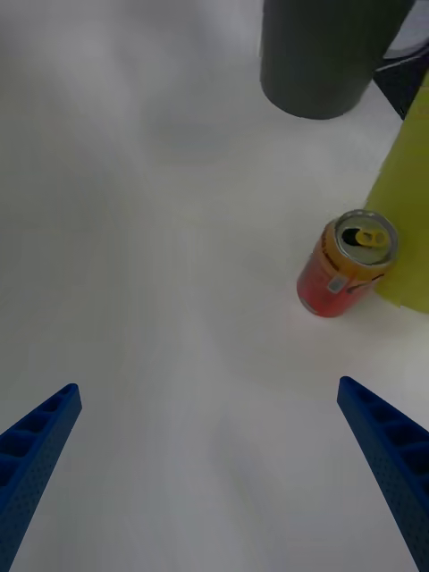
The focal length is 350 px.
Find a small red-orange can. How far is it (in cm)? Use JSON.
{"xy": [344, 265], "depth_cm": 28.4}
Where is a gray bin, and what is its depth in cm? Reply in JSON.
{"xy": [327, 54], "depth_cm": 41.6}
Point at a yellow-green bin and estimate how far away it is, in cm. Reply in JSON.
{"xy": [406, 215], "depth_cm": 29.9}
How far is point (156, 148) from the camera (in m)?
0.472
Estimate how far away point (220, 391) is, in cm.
34.5
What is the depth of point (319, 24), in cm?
38.9
